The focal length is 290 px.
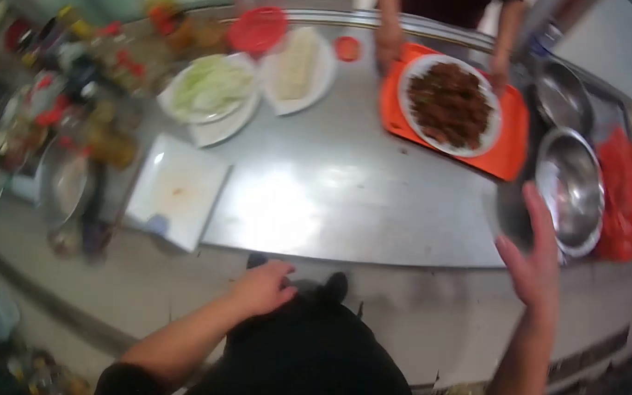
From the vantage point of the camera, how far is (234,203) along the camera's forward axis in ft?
2.20

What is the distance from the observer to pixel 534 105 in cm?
68.1

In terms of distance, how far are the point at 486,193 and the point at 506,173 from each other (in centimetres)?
8.3

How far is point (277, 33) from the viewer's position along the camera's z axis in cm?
69.8

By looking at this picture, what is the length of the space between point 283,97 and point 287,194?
0.781 ft

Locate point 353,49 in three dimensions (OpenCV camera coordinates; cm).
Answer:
(10.6, -40.0, 69.3)

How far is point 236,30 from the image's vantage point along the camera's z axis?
0.70 meters

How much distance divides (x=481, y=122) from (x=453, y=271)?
955 mm

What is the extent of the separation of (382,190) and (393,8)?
18.54 inches

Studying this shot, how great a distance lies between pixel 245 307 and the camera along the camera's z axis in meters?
0.43

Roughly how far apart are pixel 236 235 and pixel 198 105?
333 millimetres

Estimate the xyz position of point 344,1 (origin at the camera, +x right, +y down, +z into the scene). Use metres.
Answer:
(0.087, -0.548, 0.659)

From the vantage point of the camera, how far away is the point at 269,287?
467mm

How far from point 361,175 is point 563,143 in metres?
0.70

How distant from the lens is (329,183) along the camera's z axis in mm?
672

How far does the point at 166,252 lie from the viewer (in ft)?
4.31

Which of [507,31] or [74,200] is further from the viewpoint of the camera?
[74,200]

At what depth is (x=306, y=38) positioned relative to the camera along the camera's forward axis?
2.223 feet

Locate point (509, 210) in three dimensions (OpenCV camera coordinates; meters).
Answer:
(0.545, 0.044, 0.667)
